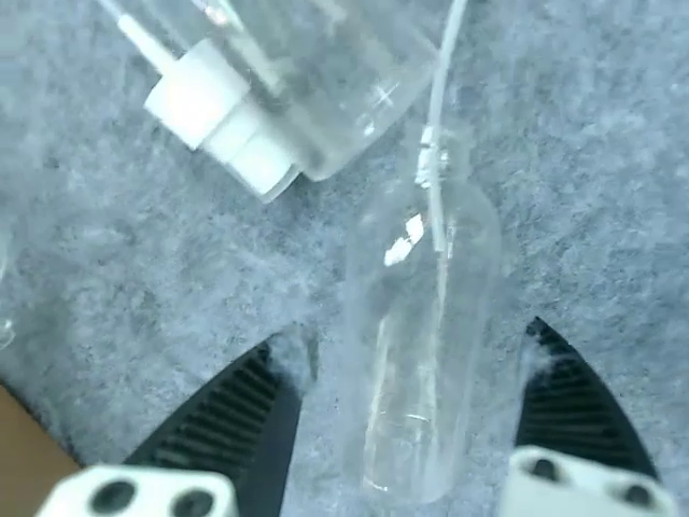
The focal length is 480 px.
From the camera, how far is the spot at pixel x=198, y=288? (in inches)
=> Around 6.5in.
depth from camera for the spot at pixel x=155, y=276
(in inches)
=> Maybe 6.5in.
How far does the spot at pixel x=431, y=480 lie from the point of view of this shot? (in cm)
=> Looks like 19.6cm.
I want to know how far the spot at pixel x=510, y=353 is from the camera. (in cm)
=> Its depth is about 16.9cm.
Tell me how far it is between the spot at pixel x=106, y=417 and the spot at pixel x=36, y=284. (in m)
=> approx 0.060m
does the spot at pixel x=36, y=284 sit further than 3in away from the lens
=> Yes.
